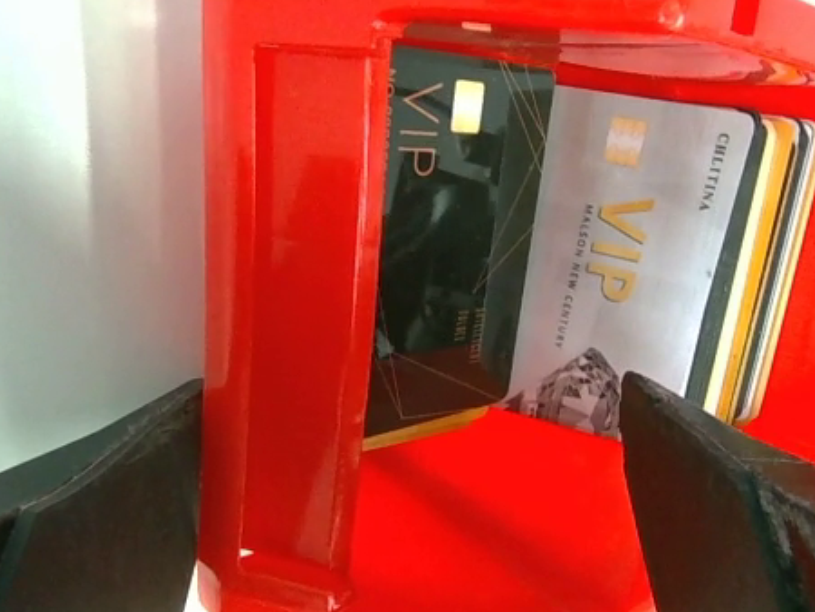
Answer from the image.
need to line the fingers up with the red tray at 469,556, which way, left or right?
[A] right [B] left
A
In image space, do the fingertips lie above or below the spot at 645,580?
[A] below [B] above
B
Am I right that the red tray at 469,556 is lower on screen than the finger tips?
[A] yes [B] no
A
